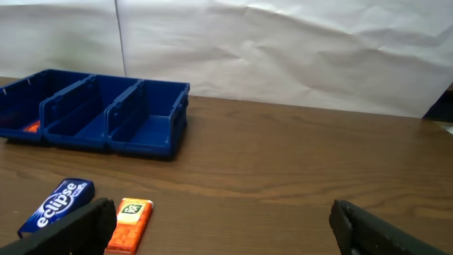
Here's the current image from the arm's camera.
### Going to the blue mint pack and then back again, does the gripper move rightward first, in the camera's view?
no

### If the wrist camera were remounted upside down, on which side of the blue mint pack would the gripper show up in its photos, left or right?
left

